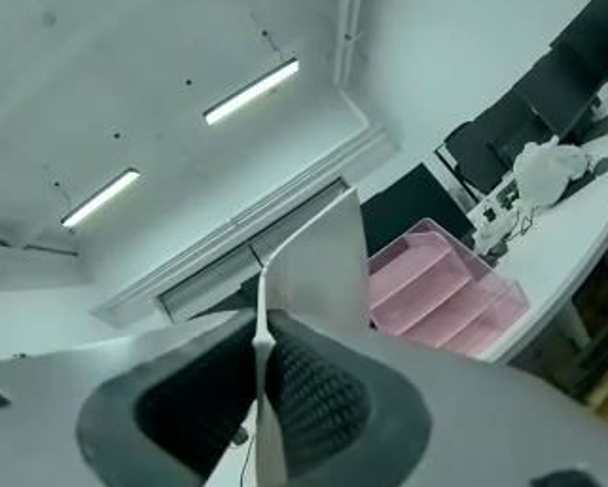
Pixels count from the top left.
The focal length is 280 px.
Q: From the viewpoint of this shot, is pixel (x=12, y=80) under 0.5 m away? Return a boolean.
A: False
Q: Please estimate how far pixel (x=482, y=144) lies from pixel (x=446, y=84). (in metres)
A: 1.57 m
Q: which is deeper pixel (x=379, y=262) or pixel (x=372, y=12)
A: Pixel (x=372, y=12)
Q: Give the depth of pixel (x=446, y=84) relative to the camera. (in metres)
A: 2.37 m
